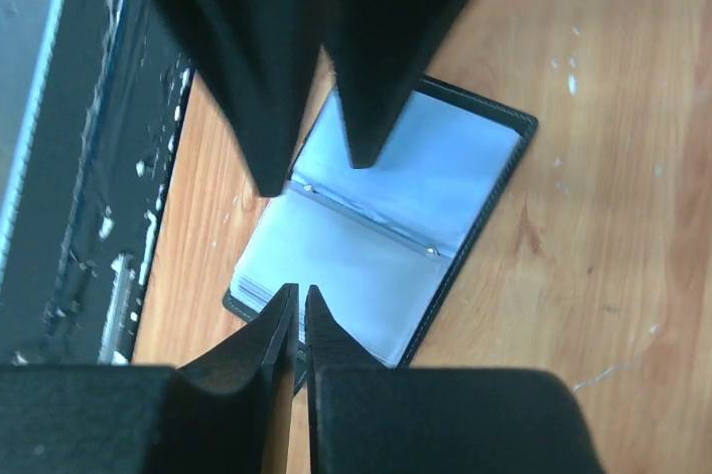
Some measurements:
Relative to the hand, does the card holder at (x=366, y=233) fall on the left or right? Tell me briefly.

My answer: right.

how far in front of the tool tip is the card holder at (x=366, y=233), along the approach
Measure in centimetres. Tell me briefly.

Something like 5.9 cm.

